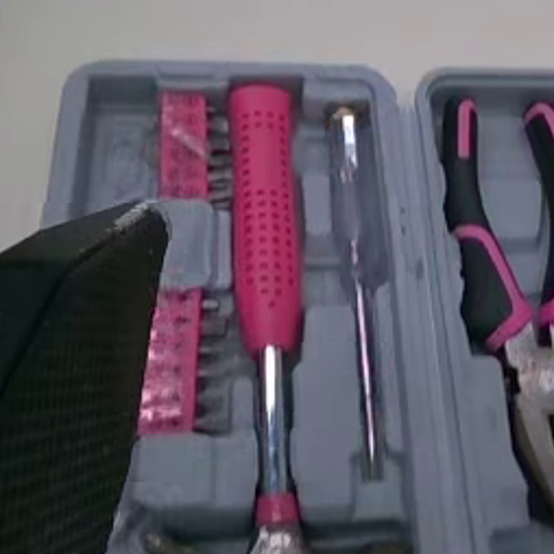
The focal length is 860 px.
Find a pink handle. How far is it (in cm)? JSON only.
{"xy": [258, 107], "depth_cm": 30.6}
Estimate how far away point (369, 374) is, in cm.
26.3
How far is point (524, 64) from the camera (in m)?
0.361
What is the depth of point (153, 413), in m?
0.246
